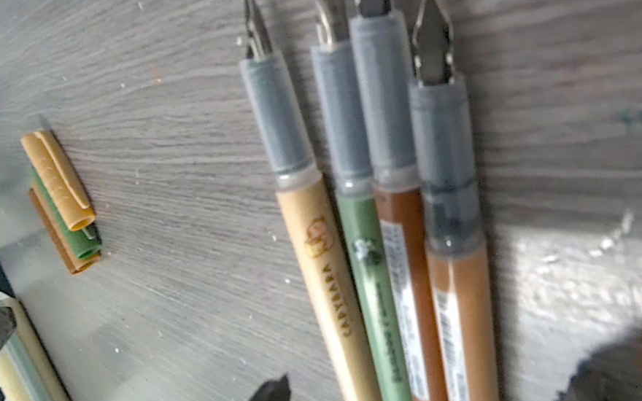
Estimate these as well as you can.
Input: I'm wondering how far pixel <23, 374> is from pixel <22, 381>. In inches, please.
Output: That's roughly 0.3 inches.
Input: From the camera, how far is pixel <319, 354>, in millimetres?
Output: Maybe 170 millimetres.
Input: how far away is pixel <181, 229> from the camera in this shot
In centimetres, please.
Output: About 21.5 centimetres.
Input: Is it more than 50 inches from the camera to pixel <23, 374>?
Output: Nope.
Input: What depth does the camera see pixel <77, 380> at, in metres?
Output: I'd estimate 0.617 metres.
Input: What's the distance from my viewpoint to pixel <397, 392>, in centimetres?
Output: Roughly 12.4 centimetres from the viewpoint.
